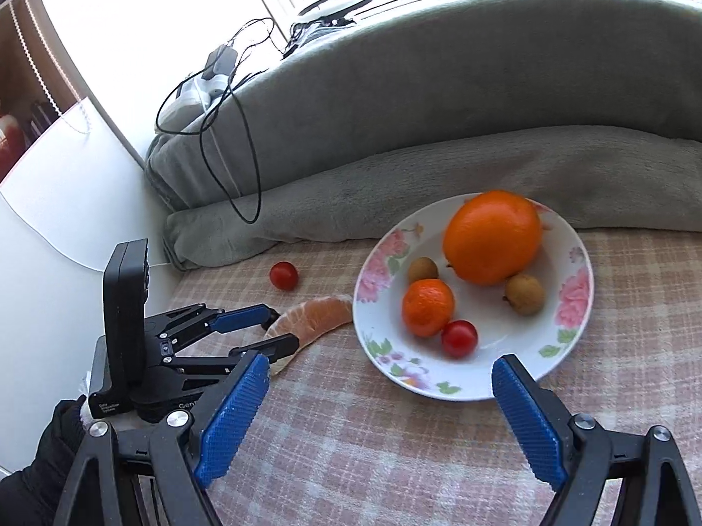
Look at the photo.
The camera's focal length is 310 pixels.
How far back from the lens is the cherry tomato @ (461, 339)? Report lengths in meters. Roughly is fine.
Roughly 0.20 metres
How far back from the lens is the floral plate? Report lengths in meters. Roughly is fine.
Roughly 0.17 metres
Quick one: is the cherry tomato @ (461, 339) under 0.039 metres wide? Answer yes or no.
Yes
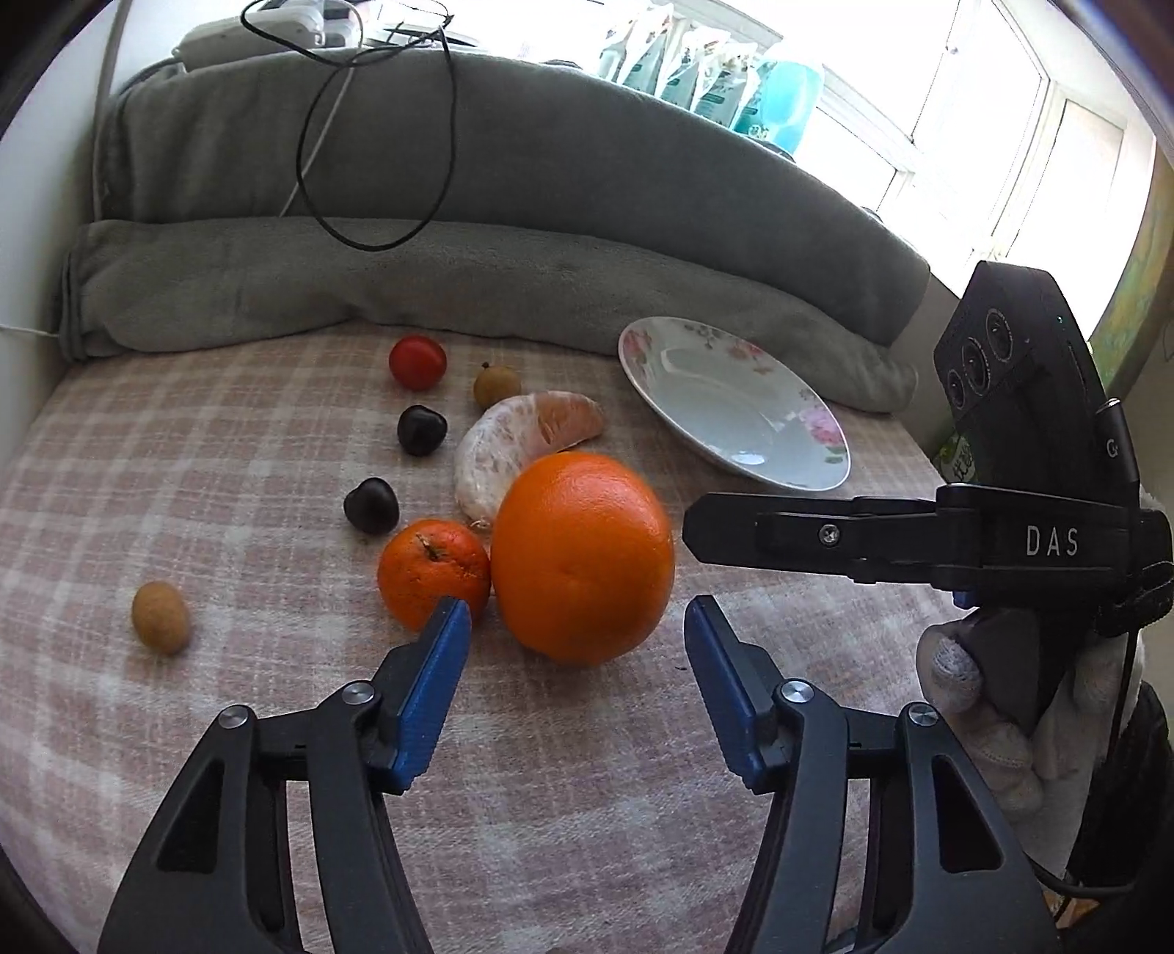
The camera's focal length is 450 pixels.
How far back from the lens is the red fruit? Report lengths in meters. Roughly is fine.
Roughly 0.23 metres
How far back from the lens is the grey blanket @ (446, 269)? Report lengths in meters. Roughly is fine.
Roughly 0.25 metres
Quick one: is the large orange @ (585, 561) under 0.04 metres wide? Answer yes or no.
No
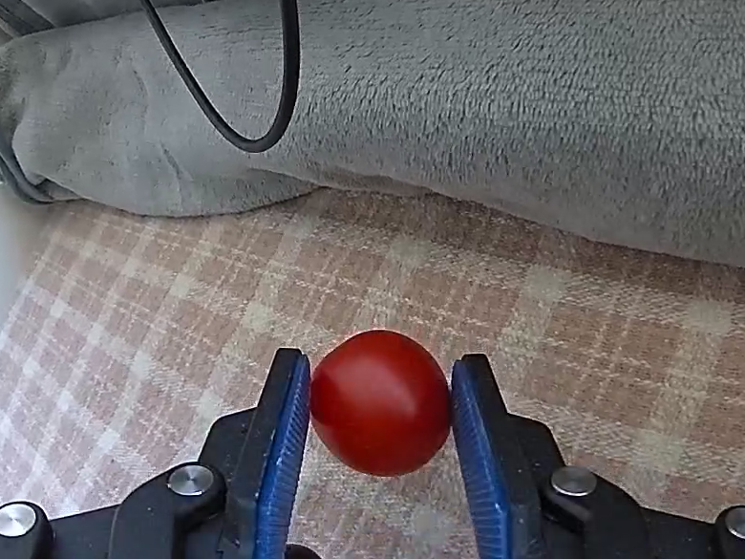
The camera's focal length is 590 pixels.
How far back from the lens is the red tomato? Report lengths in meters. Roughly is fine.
Roughly 0.12 metres
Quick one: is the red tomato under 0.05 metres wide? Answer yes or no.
Yes
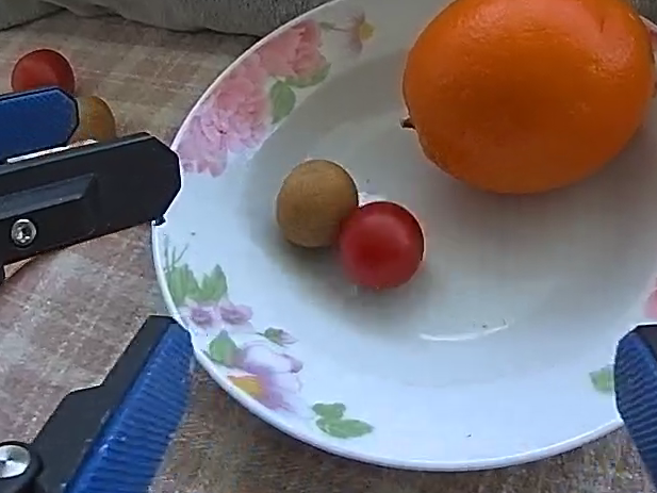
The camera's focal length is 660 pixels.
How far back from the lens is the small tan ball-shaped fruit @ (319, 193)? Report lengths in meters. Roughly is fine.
Roughly 0.19 metres
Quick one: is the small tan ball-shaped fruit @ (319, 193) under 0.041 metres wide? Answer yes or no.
Yes
